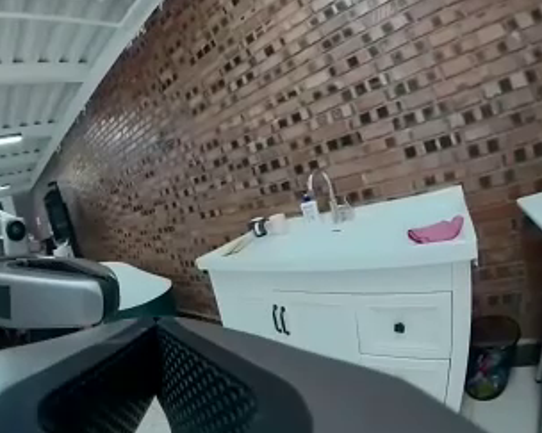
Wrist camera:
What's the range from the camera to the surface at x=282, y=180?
about 1.51m
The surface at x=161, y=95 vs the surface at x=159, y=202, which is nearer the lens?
the surface at x=161, y=95
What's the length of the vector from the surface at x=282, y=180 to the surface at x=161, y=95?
about 1.19m
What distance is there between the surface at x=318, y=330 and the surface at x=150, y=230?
about 1.88m
